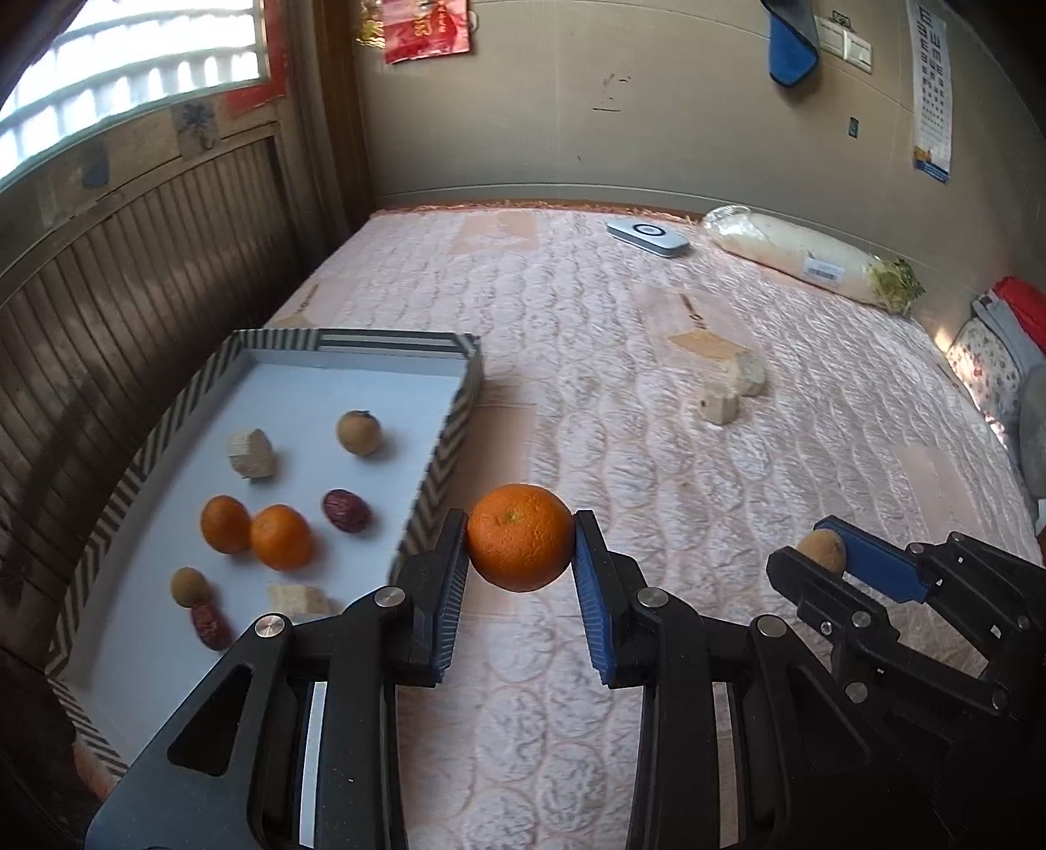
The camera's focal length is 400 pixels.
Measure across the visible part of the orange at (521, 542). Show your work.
True size ≈ 3.1 cm
Opposite edges: (521, 483), (521, 592)
Apparent size = 592 − 483 = 109 px
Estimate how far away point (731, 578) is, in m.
0.17
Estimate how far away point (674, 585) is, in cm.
17.3
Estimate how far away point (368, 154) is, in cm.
62.6
